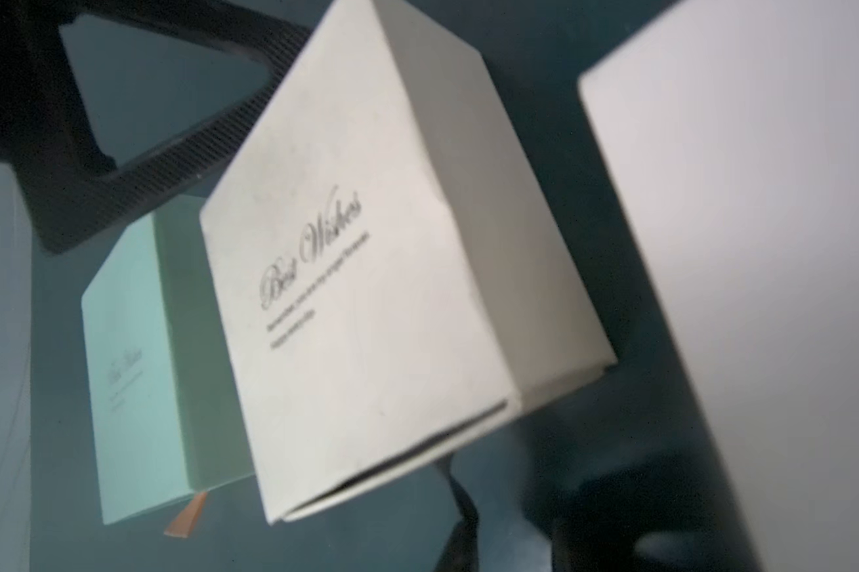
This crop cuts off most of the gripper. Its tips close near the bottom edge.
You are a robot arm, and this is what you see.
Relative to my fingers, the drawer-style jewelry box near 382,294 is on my left.
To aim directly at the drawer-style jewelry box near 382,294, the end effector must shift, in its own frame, up.
